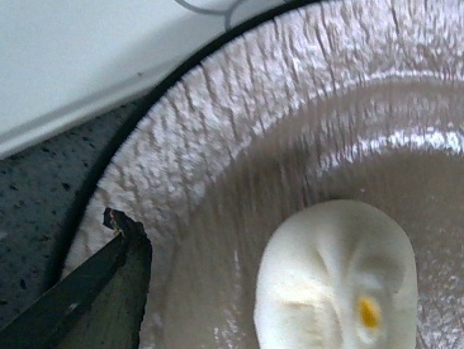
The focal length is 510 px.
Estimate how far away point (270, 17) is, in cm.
14.9
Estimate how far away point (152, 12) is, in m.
0.203
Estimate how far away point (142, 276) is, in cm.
9.5
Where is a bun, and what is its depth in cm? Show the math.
Location: (336, 307)
Endpoints: (255, 308), (416, 315)
Size in pixels = √((416 − 255)² + (315 − 308)²) = 161 px
Real size ≈ 4.5 cm
Distance from the camera = focal length × real size ÷ size in pixels = 510 × 4.5 ÷ 161 = 14.3 cm
